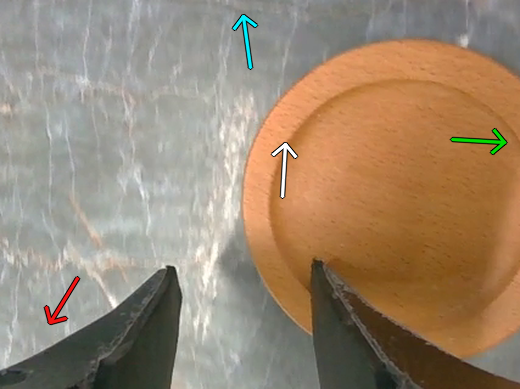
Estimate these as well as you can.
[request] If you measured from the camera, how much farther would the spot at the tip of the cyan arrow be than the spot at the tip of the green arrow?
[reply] Depth difference is 24 millimetres.
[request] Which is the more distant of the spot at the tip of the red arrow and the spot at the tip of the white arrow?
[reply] The spot at the tip of the red arrow lies farther out.
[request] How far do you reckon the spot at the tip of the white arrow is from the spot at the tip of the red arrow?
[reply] Estimated: 112 millimetres.
